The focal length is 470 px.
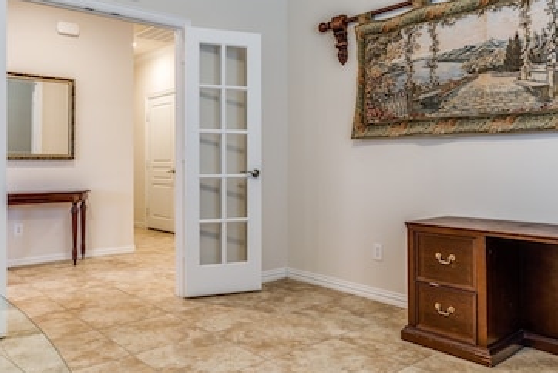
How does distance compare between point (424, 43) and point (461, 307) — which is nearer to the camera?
point (461, 307)

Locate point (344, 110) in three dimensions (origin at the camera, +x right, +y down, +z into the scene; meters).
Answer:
(0.52, -0.62, 3.76)

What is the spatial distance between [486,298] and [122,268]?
338 centimetres

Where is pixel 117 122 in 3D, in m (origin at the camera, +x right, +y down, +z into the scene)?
(-1.88, -0.75, 5.36)

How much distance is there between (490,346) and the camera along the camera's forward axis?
8.25 feet

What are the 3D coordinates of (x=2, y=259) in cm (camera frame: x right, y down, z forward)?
(-163, 43, 272)

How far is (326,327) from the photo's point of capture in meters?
2.99

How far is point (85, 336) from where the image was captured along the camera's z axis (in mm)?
2777

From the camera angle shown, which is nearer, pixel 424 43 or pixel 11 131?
pixel 424 43

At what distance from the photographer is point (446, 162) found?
314 centimetres

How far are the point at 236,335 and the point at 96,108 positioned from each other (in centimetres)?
346

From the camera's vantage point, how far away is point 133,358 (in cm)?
249

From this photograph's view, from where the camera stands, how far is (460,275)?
8.51 ft

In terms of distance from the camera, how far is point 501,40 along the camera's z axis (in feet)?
9.21

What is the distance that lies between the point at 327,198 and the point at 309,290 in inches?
30.4

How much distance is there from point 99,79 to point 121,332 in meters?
3.32

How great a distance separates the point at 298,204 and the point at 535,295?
1994mm

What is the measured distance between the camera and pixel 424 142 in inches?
128

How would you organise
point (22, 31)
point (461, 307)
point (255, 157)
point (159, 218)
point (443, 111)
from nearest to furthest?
point (461, 307) < point (443, 111) < point (255, 157) < point (22, 31) < point (159, 218)

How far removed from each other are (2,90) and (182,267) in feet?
5.74

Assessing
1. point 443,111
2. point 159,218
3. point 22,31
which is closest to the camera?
point 443,111

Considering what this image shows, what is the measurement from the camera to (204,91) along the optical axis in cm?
374

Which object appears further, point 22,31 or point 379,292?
point 22,31
